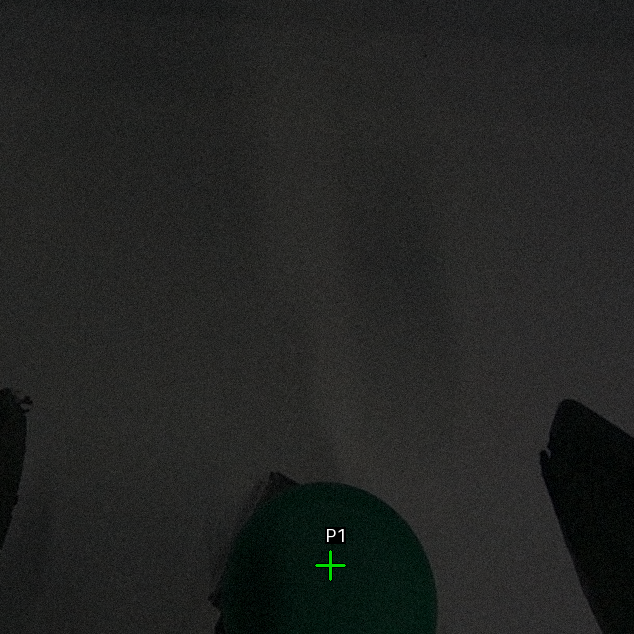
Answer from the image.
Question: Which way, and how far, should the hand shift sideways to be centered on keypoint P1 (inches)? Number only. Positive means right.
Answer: 0.3

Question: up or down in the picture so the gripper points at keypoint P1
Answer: down

